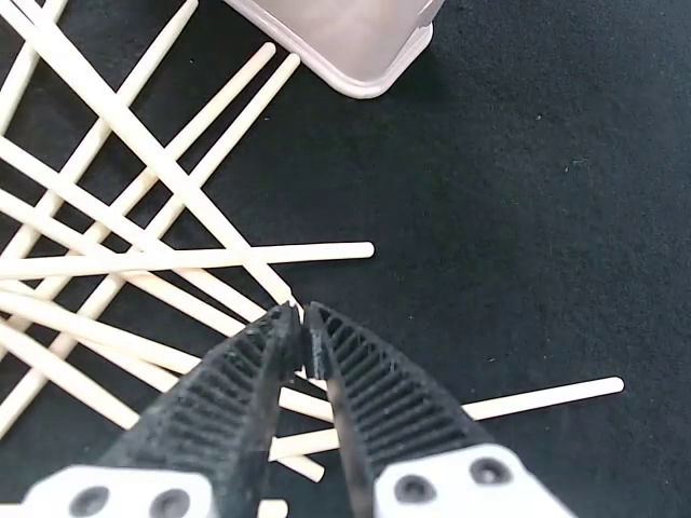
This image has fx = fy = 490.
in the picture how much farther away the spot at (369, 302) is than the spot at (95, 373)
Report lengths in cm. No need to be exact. 3 centimeters, approximately.
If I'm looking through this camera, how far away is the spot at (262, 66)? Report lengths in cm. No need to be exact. It's roughly 20 centimeters from the lens.
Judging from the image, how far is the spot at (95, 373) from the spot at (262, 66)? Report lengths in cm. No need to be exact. roughly 13 centimeters
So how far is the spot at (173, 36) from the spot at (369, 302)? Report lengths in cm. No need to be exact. About 13 centimeters.
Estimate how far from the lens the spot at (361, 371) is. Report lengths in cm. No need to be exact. Close to 11 centimeters.
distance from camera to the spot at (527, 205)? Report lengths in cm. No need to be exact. Roughly 22 centimeters.
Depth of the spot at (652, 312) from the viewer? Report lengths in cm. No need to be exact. Close to 22 centimeters.
